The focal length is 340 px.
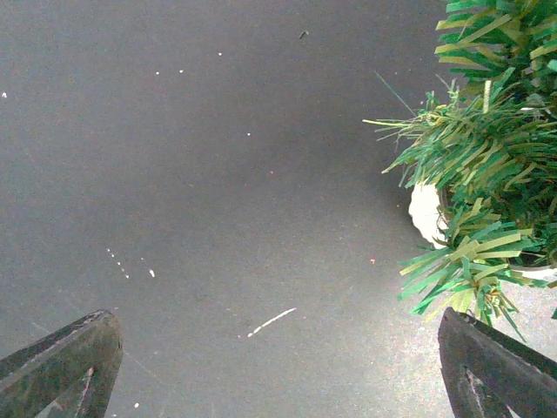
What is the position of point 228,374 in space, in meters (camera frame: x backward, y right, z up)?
(-0.260, -0.039, -0.125)

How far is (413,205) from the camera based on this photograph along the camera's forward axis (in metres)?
0.26

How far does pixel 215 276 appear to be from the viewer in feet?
0.88

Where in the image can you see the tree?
(492, 148)

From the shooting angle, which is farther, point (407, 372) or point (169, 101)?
point (169, 101)

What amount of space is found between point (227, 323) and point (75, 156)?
0.19m

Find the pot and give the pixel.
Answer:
[426,213]

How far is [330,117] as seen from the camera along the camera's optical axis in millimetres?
276

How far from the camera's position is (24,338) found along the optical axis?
268mm

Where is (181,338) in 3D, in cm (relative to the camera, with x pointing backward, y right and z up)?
(-26.4, -7.6, -9.8)

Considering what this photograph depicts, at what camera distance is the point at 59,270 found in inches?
10.73

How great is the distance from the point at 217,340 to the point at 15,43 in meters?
0.31

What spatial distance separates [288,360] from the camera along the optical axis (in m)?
0.26

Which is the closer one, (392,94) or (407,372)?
(407,372)

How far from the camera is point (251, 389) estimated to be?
10.15 inches

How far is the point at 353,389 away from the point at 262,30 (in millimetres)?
295

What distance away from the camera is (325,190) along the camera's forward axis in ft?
0.89

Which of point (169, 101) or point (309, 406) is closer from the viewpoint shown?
point (309, 406)

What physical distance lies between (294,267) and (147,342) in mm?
129
